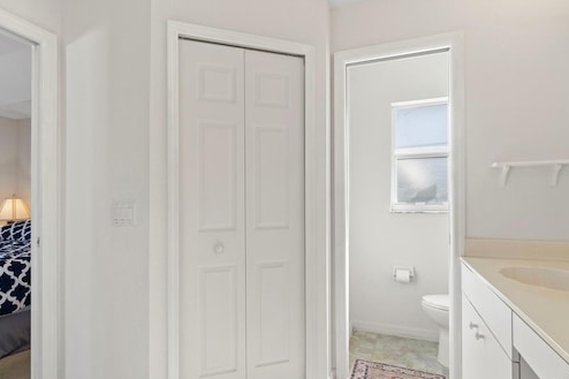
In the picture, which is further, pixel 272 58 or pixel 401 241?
pixel 401 241

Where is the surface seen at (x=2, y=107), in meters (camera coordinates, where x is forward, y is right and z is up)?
(4.40, -3.50, 1.02)

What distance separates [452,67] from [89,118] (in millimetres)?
2065

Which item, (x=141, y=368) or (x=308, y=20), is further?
(x=308, y=20)

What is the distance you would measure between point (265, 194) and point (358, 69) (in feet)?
5.57

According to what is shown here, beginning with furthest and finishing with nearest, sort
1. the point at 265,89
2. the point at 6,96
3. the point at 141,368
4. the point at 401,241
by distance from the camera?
the point at 6,96 > the point at 401,241 > the point at 265,89 > the point at 141,368

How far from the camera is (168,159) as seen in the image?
1910mm

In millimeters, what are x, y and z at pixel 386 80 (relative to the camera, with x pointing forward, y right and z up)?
(3259, 845, 917)

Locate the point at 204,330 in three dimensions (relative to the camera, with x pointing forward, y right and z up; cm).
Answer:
(201, -44, -77)

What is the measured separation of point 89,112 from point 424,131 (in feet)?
8.28

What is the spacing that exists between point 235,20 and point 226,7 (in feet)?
0.27

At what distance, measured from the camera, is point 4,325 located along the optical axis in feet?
8.35

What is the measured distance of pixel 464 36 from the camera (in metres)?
2.23

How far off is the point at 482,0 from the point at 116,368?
2.83 meters

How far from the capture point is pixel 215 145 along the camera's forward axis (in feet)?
6.76

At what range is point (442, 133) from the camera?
10.3 ft

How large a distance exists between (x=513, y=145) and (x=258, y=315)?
1673 millimetres

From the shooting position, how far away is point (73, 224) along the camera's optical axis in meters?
2.04

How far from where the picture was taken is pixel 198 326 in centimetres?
199

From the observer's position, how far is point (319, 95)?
2.31 meters

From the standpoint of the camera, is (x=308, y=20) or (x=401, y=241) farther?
(x=401, y=241)

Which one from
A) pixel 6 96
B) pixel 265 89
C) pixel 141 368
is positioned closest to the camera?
pixel 141 368

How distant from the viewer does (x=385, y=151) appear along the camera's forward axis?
327 cm
